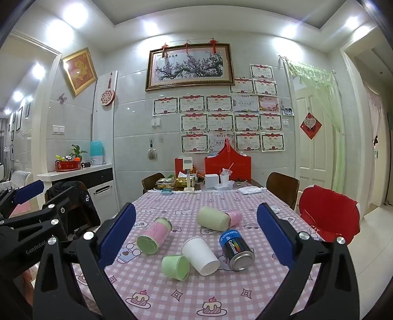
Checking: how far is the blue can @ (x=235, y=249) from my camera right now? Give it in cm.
29.7
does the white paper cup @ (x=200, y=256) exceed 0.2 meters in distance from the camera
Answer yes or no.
yes
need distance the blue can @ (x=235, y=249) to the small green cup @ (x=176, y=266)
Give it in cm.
13.9
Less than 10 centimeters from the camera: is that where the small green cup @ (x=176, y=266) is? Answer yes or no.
no
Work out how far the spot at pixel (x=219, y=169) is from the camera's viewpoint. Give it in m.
1.302
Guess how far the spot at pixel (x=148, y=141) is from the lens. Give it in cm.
156.1
